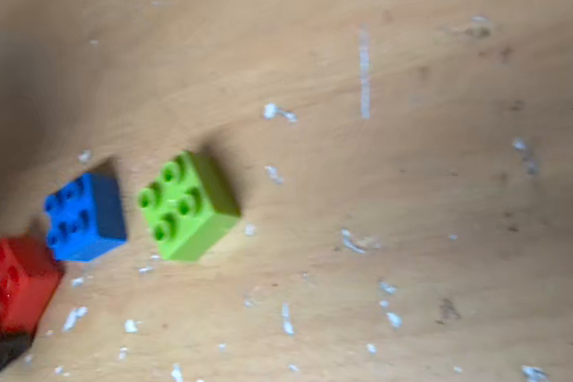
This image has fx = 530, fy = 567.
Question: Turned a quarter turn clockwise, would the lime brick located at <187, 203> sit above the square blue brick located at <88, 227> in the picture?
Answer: no

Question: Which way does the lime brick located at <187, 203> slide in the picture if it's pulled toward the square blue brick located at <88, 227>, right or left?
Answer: left

